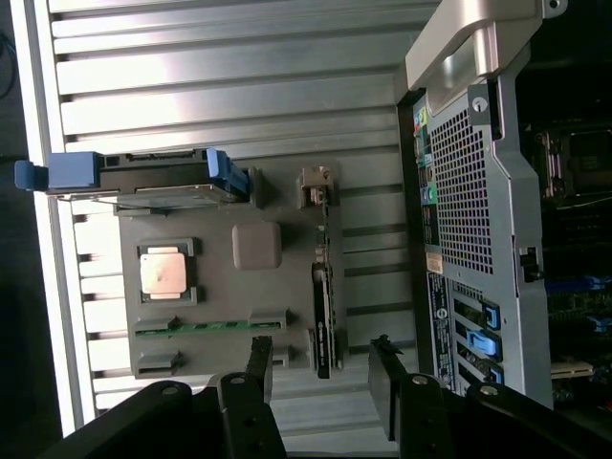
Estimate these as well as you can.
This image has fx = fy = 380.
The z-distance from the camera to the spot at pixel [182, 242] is 358 mm.
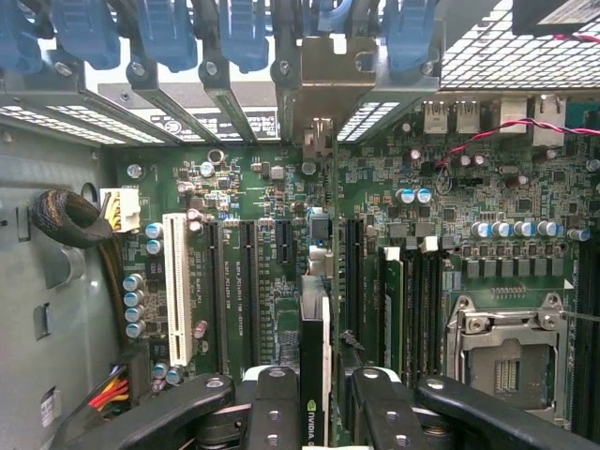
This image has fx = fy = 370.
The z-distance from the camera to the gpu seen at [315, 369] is 117 mm.
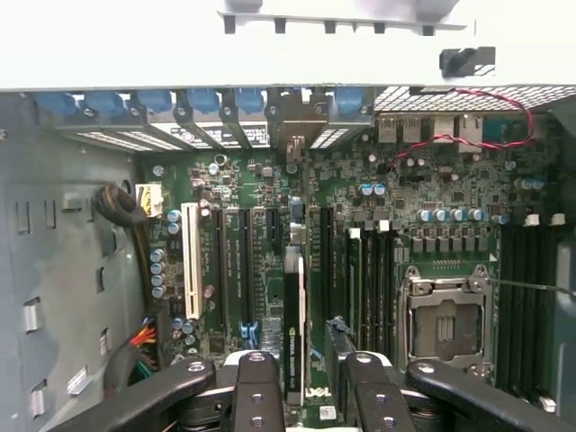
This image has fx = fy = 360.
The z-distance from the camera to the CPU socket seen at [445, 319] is 279 mm.
